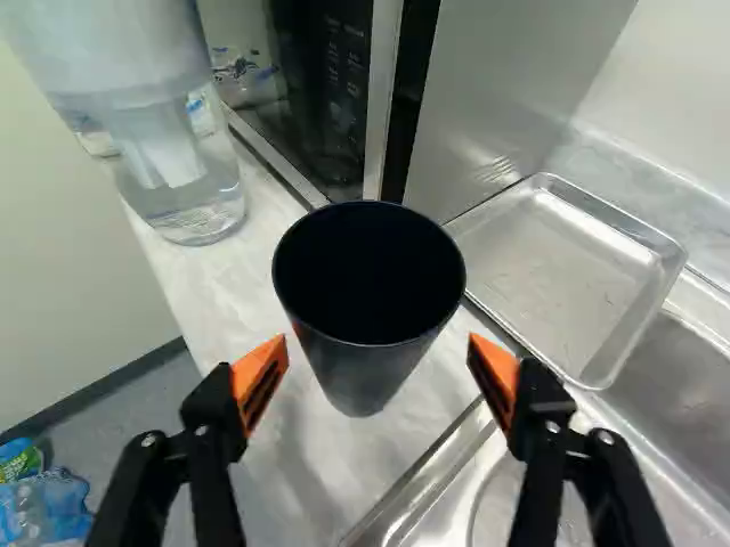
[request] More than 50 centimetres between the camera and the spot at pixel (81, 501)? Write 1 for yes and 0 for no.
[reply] 1
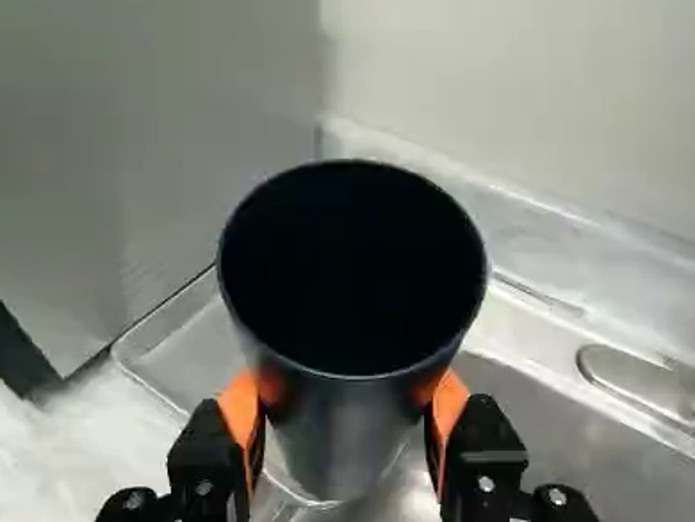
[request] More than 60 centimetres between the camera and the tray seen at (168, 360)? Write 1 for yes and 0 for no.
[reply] 0
